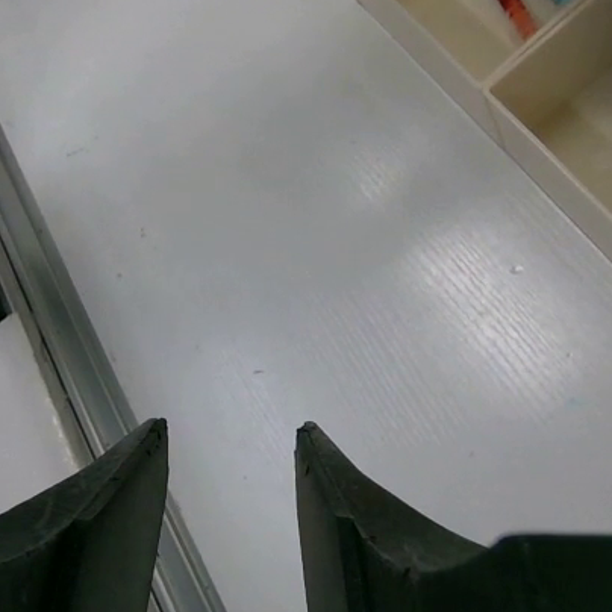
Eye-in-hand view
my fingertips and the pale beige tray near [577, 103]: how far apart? 30.4 cm
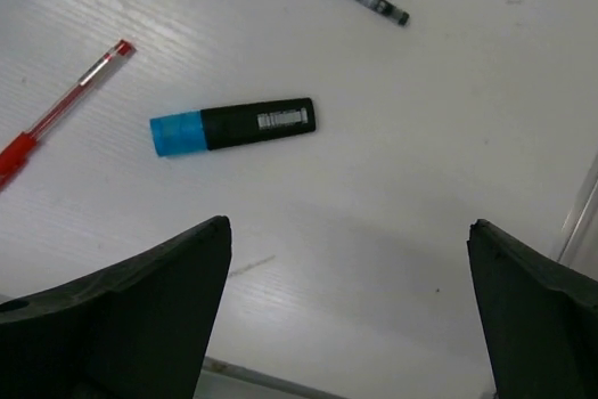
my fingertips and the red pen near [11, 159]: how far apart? 25.0 cm
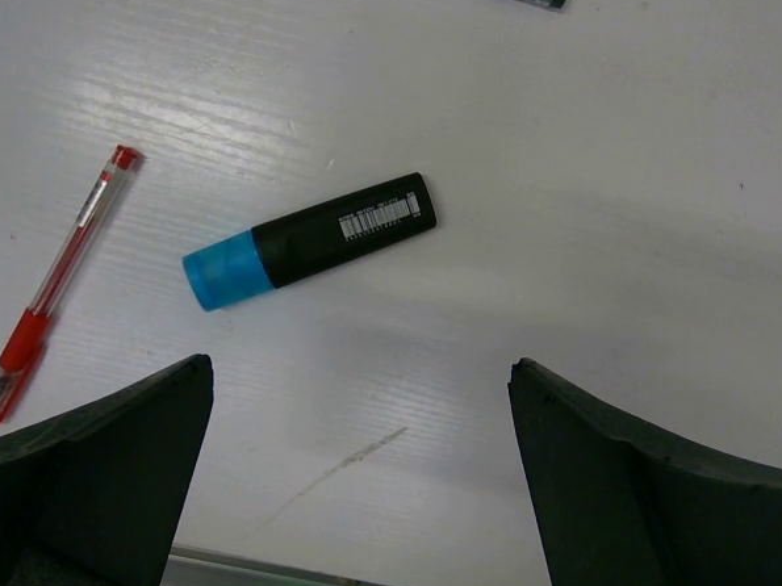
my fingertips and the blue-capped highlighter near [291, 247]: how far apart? 7.9 cm
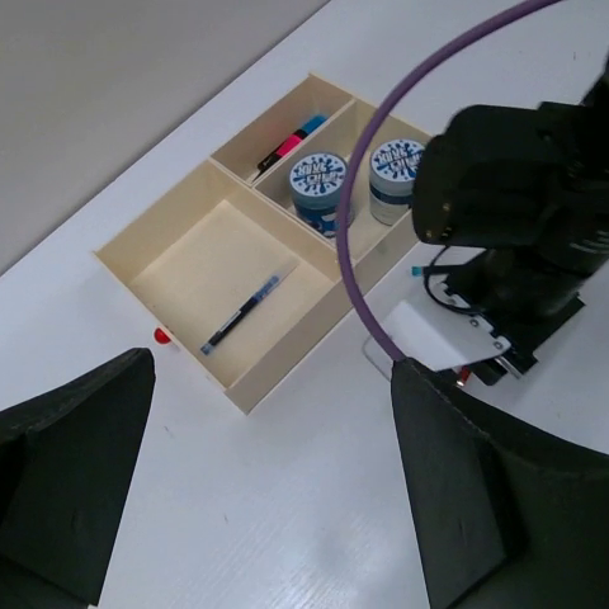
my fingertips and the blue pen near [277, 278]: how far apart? 39.7 cm
